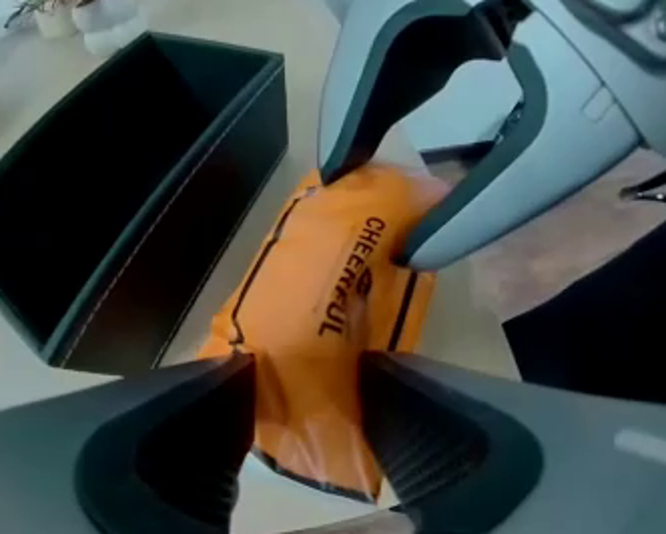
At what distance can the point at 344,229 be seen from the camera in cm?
11.8

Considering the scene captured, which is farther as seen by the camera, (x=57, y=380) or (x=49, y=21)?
(x=49, y=21)

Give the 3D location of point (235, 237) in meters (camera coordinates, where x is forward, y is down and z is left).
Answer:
(0.213, -0.020, 0.071)

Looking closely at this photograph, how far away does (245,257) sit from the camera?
0.209m

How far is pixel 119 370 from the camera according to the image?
14.6 cm

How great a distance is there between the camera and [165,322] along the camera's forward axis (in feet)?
0.564

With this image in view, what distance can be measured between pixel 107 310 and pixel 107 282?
1.5cm

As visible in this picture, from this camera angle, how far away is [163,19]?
1.038 feet

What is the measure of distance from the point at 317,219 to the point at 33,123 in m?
0.388

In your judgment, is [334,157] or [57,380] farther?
[57,380]

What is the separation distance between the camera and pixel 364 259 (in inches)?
4.54

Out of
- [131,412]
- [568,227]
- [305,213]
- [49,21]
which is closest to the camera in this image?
[131,412]

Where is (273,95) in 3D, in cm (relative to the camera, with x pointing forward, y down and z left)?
(17.1, -11.0, 3.7)

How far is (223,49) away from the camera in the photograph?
160 mm

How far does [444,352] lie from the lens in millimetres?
201

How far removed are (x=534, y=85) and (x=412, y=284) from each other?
0.085 meters

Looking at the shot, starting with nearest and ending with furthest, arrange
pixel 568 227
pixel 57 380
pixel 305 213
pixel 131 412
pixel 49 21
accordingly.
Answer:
pixel 131 412 → pixel 305 213 → pixel 57 380 → pixel 49 21 → pixel 568 227

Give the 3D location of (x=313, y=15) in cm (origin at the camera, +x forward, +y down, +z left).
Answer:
(34.0, -35.7, 2.1)

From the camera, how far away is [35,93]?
24.8 centimetres

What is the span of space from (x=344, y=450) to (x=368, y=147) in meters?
0.122

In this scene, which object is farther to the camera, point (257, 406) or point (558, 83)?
point (257, 406)

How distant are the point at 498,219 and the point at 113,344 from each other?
0.584ft

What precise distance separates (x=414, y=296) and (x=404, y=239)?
0.024m
